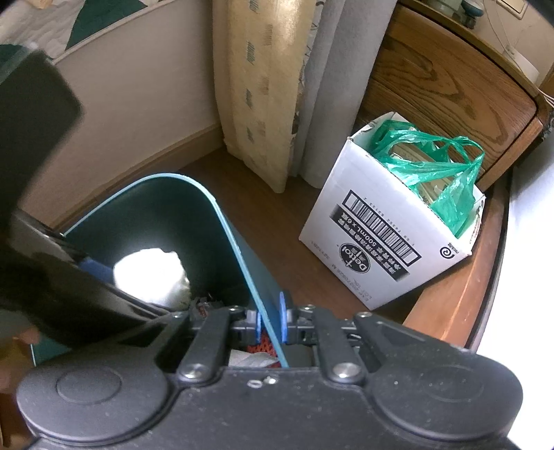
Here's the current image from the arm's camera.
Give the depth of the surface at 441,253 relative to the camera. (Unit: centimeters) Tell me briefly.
Along the camera's viewing axis, the surface at 441,253 is 27.0 cm out.
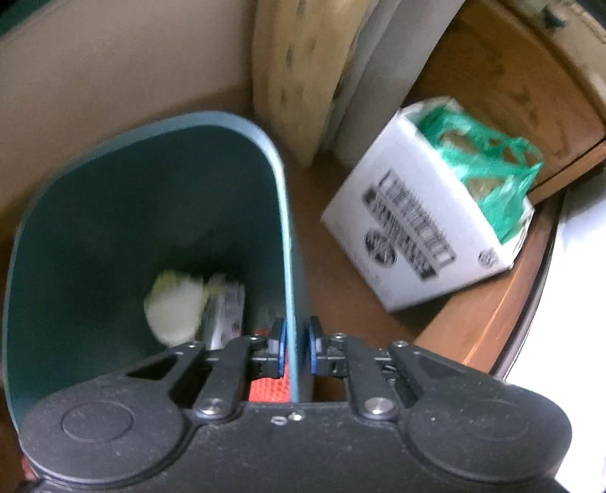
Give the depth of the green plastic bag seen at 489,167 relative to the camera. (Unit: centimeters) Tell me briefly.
Along the camera's viewing axis, the green plastic bag seen at 489,167 is 23.8 cm out.
